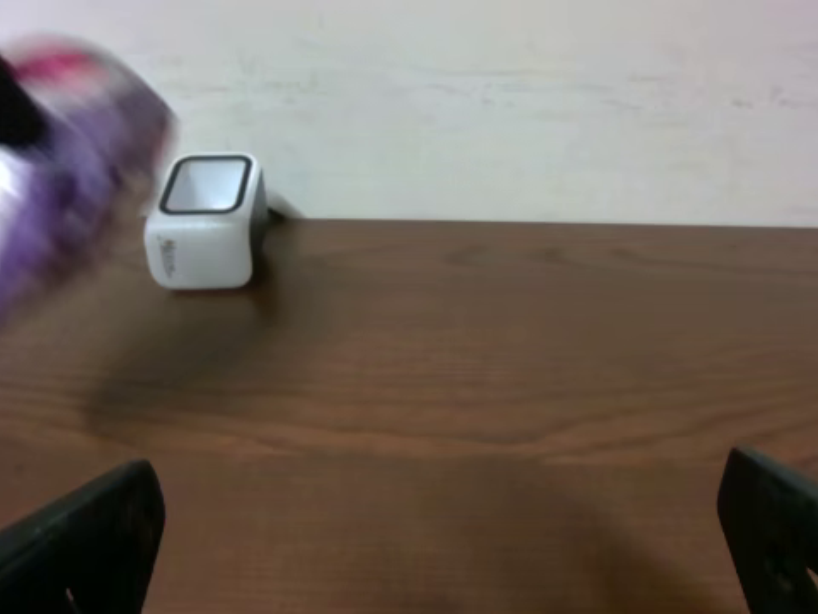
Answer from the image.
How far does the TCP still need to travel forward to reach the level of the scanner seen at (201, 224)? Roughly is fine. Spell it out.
Fourteen inches.
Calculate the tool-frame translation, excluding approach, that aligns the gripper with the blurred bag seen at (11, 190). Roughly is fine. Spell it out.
Seven inches left / one inch up.
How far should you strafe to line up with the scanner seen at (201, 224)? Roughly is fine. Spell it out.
Eight inches left.
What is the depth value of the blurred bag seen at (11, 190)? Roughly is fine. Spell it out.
Nine inches.
